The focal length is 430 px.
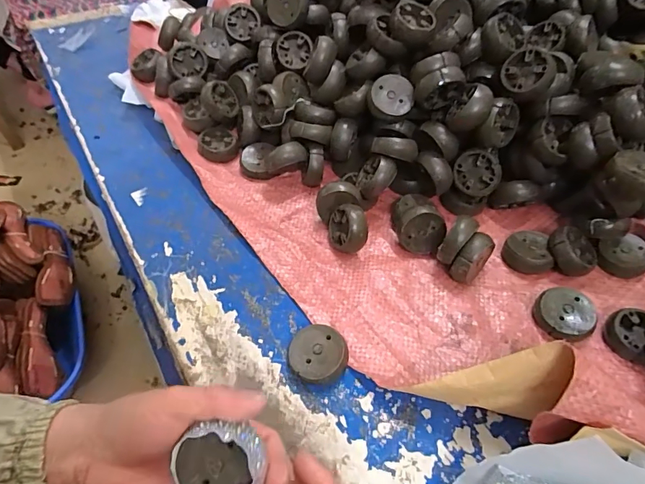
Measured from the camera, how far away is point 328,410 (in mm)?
358

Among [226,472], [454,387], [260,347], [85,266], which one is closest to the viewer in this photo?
[226,472]

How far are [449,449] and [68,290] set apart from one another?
97.1cm

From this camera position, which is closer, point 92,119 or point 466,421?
point 466,421

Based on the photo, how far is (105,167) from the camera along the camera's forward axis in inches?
21.64

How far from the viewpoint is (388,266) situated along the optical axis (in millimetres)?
454

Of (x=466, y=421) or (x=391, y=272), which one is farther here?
(x=391, y=272)

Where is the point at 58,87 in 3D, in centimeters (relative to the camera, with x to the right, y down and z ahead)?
(-41.1, -24.0, 66.6)

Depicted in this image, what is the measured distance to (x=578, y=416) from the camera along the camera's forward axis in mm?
275

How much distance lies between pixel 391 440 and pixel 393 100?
0.342 metres

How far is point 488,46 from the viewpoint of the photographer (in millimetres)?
463

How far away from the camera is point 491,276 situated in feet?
1.468

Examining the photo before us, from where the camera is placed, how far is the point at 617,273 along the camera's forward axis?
443 millimetres

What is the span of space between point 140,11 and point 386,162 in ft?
2.241

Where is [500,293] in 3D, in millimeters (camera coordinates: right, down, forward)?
(181, 52, 433)

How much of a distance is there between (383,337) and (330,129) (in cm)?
25.2

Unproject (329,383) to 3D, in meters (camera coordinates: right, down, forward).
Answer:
(0.006, 0.121, 0.365)

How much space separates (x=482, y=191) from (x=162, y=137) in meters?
0.426

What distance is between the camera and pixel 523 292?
43.4 centimetres

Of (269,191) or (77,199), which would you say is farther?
(77,199)

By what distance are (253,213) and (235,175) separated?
7.3cm

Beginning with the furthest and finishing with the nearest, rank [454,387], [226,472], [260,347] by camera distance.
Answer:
[260,347], [454,387], [226,472]

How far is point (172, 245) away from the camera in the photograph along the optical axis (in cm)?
47.2
